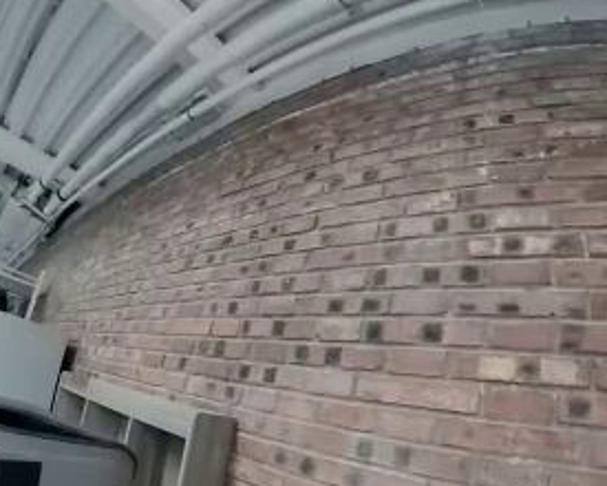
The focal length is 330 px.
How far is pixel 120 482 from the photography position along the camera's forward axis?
12.9cm

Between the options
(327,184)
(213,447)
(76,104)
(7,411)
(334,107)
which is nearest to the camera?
(7,411)

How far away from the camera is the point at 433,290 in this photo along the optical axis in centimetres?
62.1

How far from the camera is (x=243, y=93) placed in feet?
5.18

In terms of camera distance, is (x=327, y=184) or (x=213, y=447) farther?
(x=327, y=184)

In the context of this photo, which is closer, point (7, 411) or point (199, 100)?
point (7, 411)

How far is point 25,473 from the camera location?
9.4 centimetres

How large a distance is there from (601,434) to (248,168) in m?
1.24

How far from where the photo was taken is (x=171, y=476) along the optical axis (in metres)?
0.72

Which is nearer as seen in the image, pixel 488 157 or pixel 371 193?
pixel 488 157

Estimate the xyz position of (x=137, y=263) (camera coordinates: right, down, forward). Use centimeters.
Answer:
(-73.9, 6.4, 143.9)

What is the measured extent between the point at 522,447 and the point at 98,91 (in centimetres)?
254.8

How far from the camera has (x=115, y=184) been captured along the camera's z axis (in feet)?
7.61

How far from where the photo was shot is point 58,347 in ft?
4.58

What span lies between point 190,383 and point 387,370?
1.919ft

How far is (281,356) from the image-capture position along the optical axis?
736 mm

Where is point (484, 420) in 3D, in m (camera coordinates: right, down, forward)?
(0.299, 0.271, 0.443)

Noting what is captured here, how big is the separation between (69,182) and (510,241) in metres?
2.51

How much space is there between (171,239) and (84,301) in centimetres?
82.2

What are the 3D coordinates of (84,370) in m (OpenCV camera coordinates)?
(-1.036, 0.527, 1.327)

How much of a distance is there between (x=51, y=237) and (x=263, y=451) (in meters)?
3.60

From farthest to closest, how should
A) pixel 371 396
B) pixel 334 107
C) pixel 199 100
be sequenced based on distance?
pixel 199 100
pixel 334 107
pixel 371 396

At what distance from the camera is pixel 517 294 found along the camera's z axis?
0.53 m
